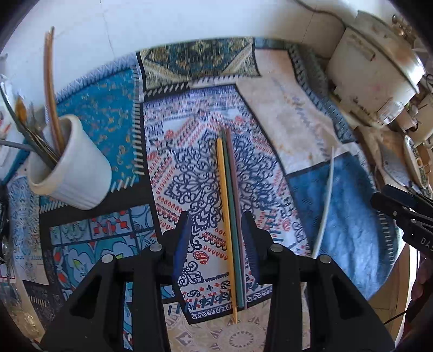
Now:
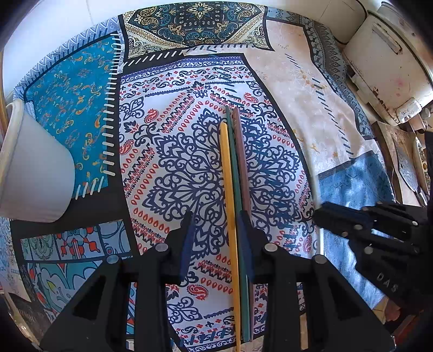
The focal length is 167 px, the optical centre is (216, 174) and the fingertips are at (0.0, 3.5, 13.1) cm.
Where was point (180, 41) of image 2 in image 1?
[186, 74]
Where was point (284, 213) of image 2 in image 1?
[264, 199]
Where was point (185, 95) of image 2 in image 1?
[192, 120]
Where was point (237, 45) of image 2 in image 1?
[230, 76]
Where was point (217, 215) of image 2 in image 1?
[215, 200]
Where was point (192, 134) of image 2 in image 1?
[198, 147]
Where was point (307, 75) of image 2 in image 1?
[288, 96]
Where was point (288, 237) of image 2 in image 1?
[269, 217]
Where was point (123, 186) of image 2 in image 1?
[150, 181]
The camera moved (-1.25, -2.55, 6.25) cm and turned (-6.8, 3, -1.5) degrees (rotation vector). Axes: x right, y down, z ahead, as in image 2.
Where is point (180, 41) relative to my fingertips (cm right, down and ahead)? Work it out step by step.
Same point in image 1: (186, 74)
Lens distortion: too large to triangulate
Depth by eye ≈ 18.8 cm
Right of the camera ≈ -5.5 cm
Down from the camera ≈ -20.2 cm
From the fingertips = (right, down, depth) − fingertips = (-5.5, -20.2, 18.8) − (0.0, 3.5, 13.1) = (-5.5, -23.7, 5.7) cm
Would closing now pinch that exact spot? no
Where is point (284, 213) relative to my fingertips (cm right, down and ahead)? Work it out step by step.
Same point in image 1: (264, 199)
Lens distortion: small
With the camera's turn undone = (264, 199) rotated by (6.8, -3, 1.5) degrees = (254, 180)
Disparity in y = 180 − 213 = -33 px
Pixels from centre = 180 − 174 = 6 px
Depth = (focal length × move down − pixels from centre × move ahead) / disparity = (167 × (-2.55) − 6 × 6.25) / (-33) = (-425.85 − 37.5) / (-33) = -463.35 / (-33) = 14.0 cm
Right of the camera ≈ 6.2 cm
Down from the camera ≈ 3.6 cm
From the fingertips = (right, down, depth) − fingertips = (6.2, 3.6, 14.0) − (0.0, 3.5, 13.1) = (6.2, 0.1, 0.9) cm
Would closing now pinch that exact spot? no
